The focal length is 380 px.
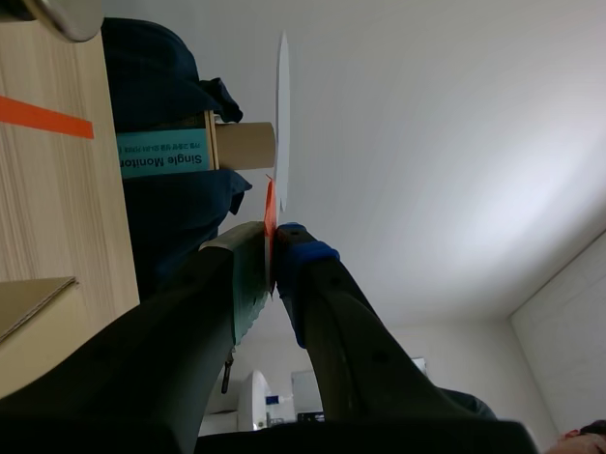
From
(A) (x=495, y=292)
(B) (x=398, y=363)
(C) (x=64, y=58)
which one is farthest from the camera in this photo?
(A) (x=495, y=292)

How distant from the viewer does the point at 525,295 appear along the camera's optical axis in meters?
2.152

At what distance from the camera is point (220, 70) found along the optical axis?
95.4cm

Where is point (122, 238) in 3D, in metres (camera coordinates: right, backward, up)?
(-0.225, -0.472, -0.014)

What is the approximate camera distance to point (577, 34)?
954mm

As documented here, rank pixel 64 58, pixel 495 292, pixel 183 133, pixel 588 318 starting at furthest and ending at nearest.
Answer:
pixel 495 292
pixel 588 318
pixel 183 133
pixel 64 58

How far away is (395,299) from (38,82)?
1973 mm

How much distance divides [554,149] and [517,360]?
5.052 feet

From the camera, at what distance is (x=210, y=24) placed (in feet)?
2.843

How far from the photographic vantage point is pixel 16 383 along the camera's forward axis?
14.2cm

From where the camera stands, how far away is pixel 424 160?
126.9cm

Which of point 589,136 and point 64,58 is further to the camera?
point 589,136

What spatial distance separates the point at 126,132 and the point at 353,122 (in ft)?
2.380

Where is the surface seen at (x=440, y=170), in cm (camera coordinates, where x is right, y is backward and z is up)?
(47.9, -130.8, 19.7)

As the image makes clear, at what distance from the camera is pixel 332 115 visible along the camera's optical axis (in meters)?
1.096

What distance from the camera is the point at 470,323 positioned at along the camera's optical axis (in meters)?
2.401

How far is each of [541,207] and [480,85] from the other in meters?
0.725

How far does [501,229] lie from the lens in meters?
1.616

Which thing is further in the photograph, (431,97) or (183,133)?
(431,97)

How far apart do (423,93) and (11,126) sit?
1.002 meters

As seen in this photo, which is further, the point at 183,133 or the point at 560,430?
the point at 560,430

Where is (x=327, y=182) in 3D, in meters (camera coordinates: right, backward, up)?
(0.084, -1.317, 0.156)

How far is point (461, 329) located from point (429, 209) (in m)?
1.277
